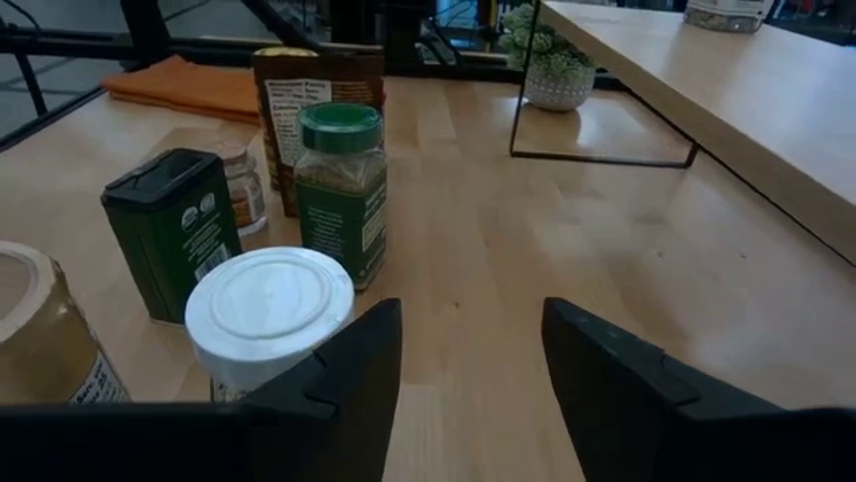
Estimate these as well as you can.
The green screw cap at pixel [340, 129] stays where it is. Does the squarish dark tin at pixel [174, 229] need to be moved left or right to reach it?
right

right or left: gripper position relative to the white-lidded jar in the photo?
right

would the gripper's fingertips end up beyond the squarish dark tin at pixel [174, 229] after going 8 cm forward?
nope

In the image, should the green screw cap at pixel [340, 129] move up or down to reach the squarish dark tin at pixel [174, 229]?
down

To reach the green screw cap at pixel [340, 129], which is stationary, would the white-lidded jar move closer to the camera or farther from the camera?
farther

